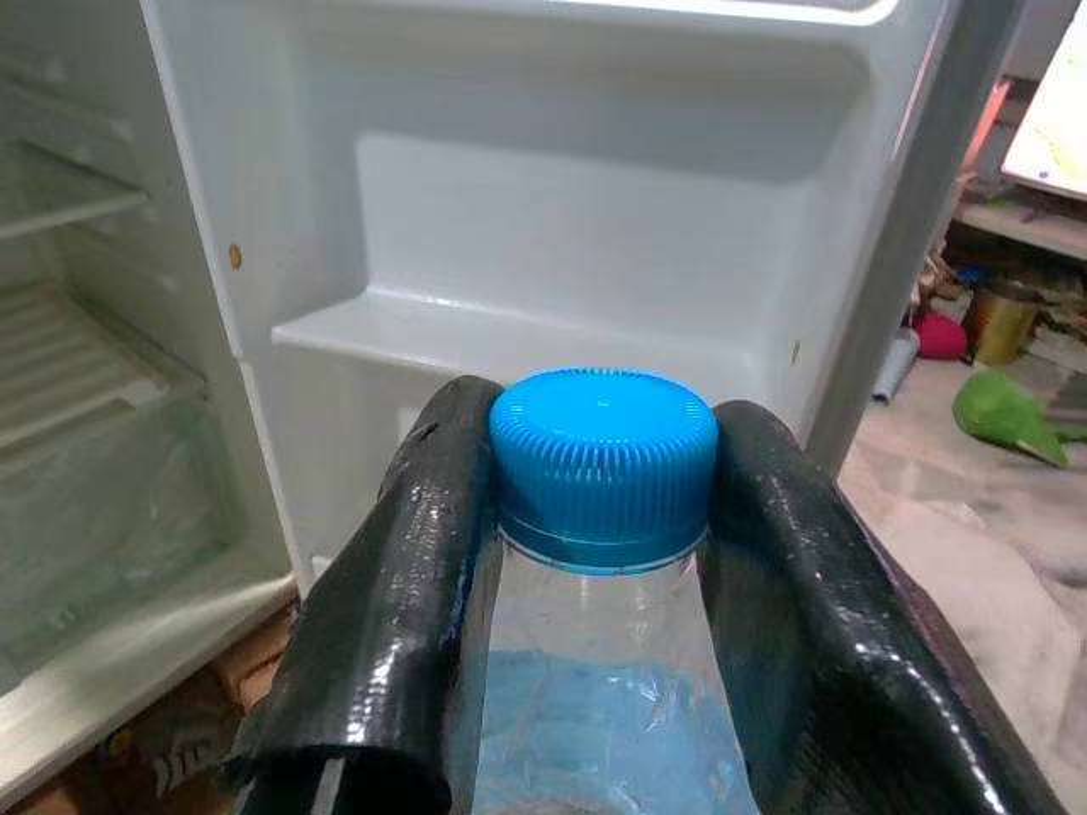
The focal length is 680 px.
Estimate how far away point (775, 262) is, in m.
0.378
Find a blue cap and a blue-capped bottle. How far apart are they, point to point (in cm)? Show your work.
Blue cap: pixel (605, 454), depth ≈ 7.7 cm
Blue-capped bottle: pixel (605, 708), depth ≈ 10.3 cm
Gap across the image ≈ 4.1 cm
Depth gap = 10.3 − 7.7 = 2.6 cm
Distance = √(gap across the image² + depth gap²) = √(4.1² + 2.6²) = 4.9 cm
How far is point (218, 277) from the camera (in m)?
0.406
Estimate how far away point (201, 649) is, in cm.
67.3
